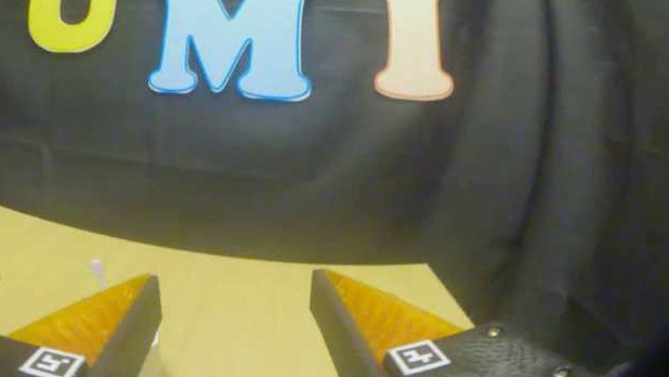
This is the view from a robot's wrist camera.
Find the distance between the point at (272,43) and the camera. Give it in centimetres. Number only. 63.7
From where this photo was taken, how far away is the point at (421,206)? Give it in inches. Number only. 29.9
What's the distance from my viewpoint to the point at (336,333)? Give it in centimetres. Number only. 12.7
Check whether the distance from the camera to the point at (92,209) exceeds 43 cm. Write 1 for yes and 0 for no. 1
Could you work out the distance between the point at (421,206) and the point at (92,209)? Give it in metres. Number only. 0.753
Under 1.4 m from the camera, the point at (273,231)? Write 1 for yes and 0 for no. 1
